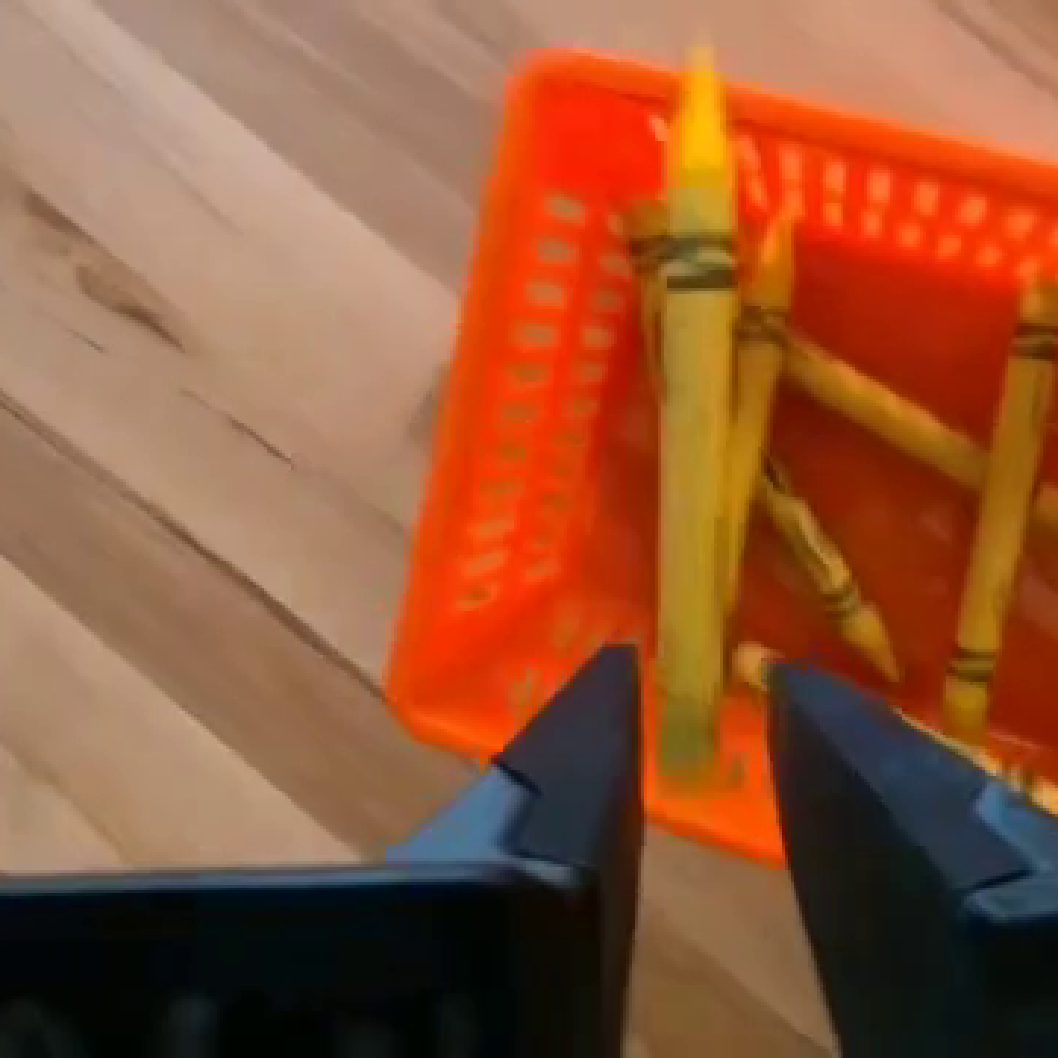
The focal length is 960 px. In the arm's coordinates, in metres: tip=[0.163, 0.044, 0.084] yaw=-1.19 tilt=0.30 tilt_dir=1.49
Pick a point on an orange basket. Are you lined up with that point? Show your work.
Orange basket: at (533, 442)
Going straight down, the gripper lands at: (809, 528)
Offset right in the image ≈ -0.046 m
Offset up in the image ≈ 0.019 m
Image right, in the arm's axes = (cos(yaw), sin(yaw)) = (cos(-1.19), sin(-1.19)) = (0.372, -0.928)
Image up, in the arm's axes = (-sin(yaw), cos(yaw)) = (0.928, 0.372)
Move = offset right × image right + offset up × image up = -0.046 × (0.372, -0.928) + 0.019 × (0.928, 0.372) = (0.001, 0.050) m
New position = tip + move = (0.163, 0.044) + (0.001, 0.050) = (0.164, 0.094) m
Length of the move = √(0.001² + 0.050²) = 0.050 m
Lined up (within 0.02 m)? 0.050 ≥ 0.02, so no
